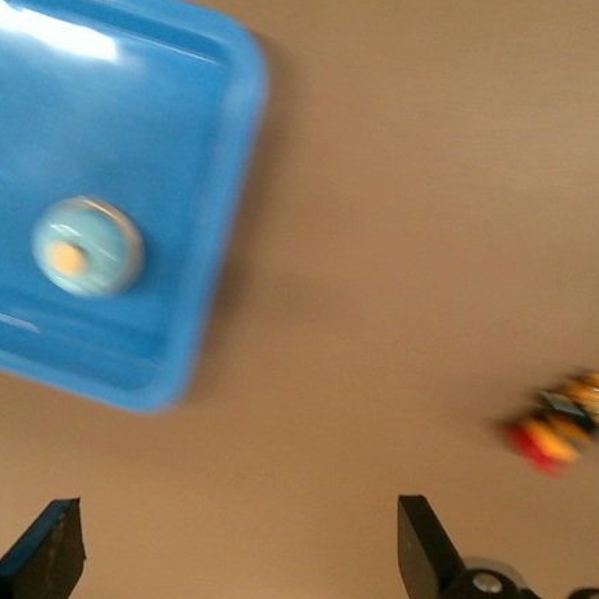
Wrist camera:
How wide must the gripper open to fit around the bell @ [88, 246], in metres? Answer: 0.07 m
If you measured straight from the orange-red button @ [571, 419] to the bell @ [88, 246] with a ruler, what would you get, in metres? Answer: 0.34 m
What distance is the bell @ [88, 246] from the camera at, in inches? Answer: 13 in
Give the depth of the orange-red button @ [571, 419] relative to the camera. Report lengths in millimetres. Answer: 354 mm
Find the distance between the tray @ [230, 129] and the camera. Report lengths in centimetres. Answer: 31 cm
